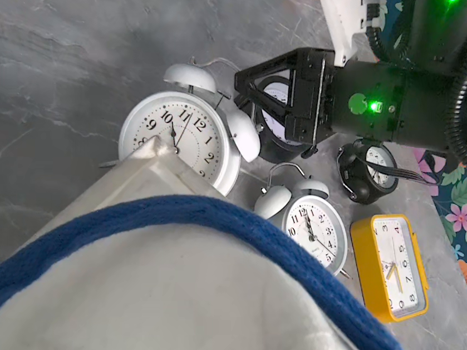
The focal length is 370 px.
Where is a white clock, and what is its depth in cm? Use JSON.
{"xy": [211, 132], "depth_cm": 33.9}
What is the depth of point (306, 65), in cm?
28.6
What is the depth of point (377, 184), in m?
0.558
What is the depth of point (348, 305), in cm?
11.2
